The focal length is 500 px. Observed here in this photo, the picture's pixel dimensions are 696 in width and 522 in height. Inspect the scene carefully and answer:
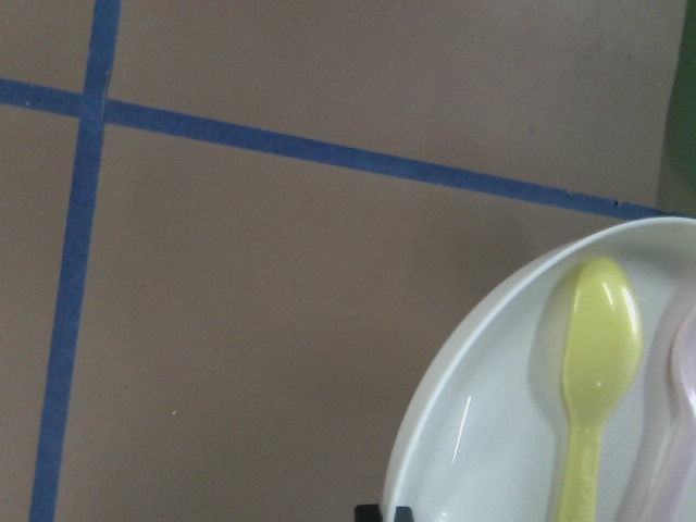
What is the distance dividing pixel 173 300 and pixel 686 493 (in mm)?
230

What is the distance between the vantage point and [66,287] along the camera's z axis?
216mm

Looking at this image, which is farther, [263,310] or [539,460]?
[263,310]

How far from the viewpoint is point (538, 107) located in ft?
0.87

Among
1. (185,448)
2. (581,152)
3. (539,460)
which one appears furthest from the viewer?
(581,152)

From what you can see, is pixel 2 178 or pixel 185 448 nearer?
pixel 2 178

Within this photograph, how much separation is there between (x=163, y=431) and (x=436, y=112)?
0.655 ft

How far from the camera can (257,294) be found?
23.6cm

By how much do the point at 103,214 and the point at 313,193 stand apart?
92mm

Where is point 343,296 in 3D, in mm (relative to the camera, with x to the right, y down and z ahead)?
(-2, 16, 247)

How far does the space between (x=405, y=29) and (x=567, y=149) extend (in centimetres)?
10.7

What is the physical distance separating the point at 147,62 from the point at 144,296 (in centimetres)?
10.1

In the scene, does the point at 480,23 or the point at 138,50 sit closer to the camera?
the point at 138,50

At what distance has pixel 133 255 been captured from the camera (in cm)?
22.1

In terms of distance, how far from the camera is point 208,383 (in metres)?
0.23

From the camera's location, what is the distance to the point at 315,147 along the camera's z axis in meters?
0.24

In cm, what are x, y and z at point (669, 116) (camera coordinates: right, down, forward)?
(18.3, -8.3, 28.6)

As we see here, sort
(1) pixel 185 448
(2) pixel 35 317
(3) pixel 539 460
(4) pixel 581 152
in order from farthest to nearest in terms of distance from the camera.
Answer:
(4) pixel 581 152
(1) pixel 185 448
(2) pixel 35 317
(3) pixel 539 460

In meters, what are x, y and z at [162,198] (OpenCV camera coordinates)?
(-0.082, -0.029, 0.222)

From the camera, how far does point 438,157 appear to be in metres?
0.25

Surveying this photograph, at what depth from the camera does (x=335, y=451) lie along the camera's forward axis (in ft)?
0.83

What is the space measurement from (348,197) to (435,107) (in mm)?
63

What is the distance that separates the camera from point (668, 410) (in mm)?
203
